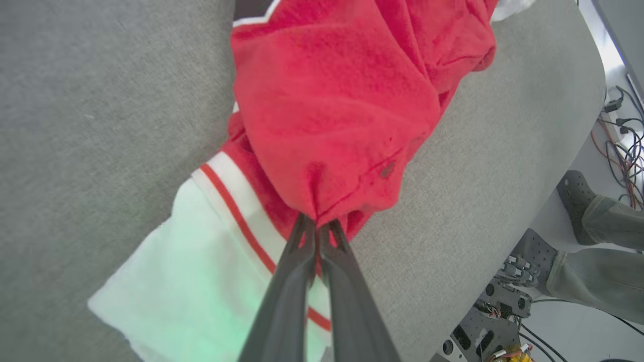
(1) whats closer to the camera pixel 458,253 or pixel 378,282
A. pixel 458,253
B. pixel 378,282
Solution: B
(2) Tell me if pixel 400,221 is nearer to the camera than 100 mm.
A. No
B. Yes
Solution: A
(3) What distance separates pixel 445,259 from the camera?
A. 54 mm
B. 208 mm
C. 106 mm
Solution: B
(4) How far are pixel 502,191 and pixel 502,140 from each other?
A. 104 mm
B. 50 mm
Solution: B
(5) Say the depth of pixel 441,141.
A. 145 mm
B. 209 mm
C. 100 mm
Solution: B
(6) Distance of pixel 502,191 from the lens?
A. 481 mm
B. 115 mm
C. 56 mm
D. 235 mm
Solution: D
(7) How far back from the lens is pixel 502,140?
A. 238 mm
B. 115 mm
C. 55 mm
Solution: A
